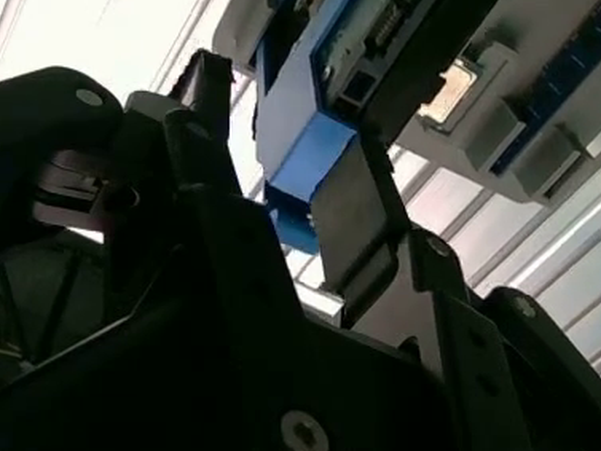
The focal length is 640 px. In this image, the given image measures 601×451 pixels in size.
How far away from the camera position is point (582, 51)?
1.008ft

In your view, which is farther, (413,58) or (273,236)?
(413,58)

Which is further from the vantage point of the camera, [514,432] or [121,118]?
[121,118]

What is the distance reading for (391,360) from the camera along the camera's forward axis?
3.63 inches

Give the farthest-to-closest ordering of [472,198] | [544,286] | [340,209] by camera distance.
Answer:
[544,286] → [472,198] → [340,209]

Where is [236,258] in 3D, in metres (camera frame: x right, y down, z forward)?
(-0.008, 0.004, 0.083)

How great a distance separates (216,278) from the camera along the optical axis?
78 mm

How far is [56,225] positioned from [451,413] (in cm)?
6.5

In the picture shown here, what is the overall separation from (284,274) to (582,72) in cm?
26.8

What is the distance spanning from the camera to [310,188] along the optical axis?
178mm

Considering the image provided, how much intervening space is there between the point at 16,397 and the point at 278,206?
0.124 metres

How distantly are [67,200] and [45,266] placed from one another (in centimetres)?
145.9

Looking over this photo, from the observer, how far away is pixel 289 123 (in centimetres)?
18.4

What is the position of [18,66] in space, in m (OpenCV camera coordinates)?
(-0.150, -0.084, 0.317)

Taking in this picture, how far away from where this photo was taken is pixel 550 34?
31.6 centimetres

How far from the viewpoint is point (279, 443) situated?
64 millimetres

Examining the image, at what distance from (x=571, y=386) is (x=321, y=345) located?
0.149ft

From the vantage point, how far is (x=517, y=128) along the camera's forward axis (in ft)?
1.054

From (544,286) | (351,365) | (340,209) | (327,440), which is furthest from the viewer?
(544,286)

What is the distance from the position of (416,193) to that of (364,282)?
26.2cm

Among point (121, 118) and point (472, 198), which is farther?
point (472, 198)

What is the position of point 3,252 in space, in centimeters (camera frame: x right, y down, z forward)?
(-4.3, 0.4, 8.9)

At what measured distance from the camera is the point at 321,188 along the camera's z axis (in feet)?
0.537
